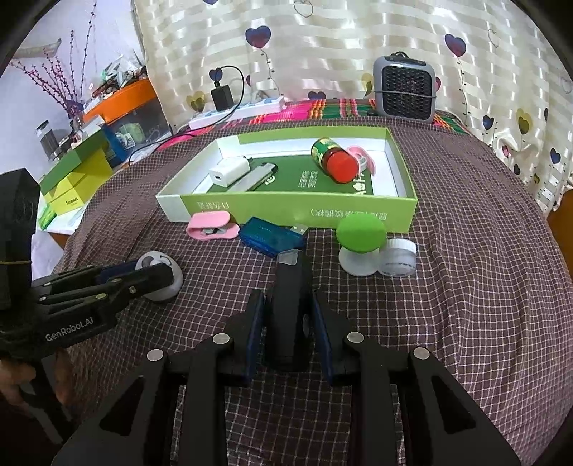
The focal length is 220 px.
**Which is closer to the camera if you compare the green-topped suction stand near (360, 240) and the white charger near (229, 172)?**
Weighing the green-topped suction stand near (360, 240) against the white charger near (229, 172) for camera distance, the nearer is the green-topped suction stand.

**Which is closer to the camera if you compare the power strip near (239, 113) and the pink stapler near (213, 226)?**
Weighing the power strip near (239, 113) against the pink stapler near (213, 226) for camera distance, the nearer is the pink stapler.

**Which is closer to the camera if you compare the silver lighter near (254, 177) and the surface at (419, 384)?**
Weighing the silver lighter near (254, 177) against the surface at (419, 384) for camera distance, the nearer is the surface at (419, 384).

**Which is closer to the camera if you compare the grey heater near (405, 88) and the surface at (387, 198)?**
Weighing the grey heater near (405, 88) against the surface at (387, 198) for camera distance, the nearer is the surface at (387, 198).

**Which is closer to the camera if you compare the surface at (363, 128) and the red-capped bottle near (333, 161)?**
Weighing the surface at (363, 128) against the red-capped bottle near (333, 161) for camera distance, the nearer is the red-capped bottle near (333, 161).

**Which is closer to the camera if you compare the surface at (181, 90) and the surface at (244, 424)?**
Weighing the surface at (181, 90) against the surface at (244, 424) for camera distance, the nearer is the surface at (244, 424).

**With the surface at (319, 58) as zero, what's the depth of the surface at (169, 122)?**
The front-to-back separation from the surface at (319, 58) back to the surface at (169, 122) is 5 in.

